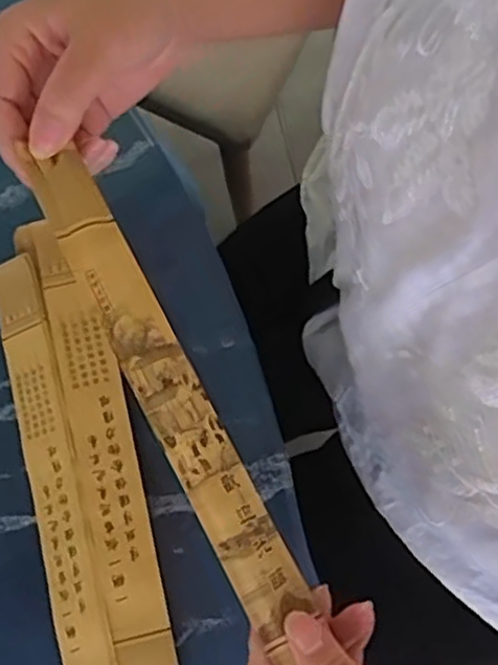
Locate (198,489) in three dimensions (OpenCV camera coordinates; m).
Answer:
(-0.021, 0.064, 0.294)

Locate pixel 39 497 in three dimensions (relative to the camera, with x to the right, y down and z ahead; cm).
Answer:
(-11.1, 8.8, 38.6)

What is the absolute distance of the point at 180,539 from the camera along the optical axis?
1.264 ft

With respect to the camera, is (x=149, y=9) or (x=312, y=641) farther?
(x=149, y=9)

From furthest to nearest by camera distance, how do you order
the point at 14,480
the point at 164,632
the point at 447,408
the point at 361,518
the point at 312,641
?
the point at 361,518 > the point at 14,480 > the point at 164,632 > the point at 447,408 > the point at 312,641

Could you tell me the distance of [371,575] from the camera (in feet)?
2.09

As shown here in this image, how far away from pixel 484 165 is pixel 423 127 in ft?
0.12

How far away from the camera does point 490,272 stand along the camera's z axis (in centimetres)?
28.0

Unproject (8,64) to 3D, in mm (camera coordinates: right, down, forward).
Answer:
(-103, -115, 315)

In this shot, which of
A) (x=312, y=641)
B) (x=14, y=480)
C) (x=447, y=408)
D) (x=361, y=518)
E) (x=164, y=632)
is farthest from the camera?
(x=361, y=518)

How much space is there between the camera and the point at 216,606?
37.8cm

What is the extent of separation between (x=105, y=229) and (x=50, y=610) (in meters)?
0.20

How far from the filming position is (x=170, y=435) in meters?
0.30

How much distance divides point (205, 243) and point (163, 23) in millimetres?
135

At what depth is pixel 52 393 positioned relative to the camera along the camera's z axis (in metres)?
0.39

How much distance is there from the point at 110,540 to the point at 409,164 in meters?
0.23

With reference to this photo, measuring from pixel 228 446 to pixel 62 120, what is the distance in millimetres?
154

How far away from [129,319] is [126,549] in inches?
5.22

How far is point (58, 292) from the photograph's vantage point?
1.323 feet

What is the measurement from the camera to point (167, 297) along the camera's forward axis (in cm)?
41.7

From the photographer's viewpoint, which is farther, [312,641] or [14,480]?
[14,480]

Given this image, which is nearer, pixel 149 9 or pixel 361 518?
pixel 149 9

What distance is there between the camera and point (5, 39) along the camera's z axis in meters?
0.32
